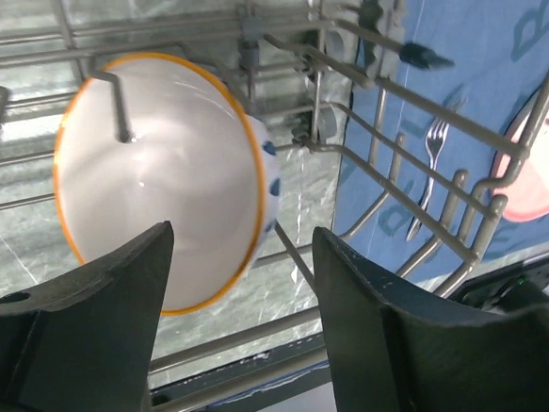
Is the gripper to the right or left of the white speckled mug in the image? Answer: Right
If the gripper's fingertips can travel only 20 centimeters, is the dish rack near 254,29 within reach? Reply YES or NO. Answer: YES
Compared to the dish rack near 254,29, is the white speckled mug down or up on screen? Answer: Down
Moving 9 centimeters along the pointing direction, do the gripper's fingertips undershoot the white speckled mug? Reply YES or NO. Answer: NO
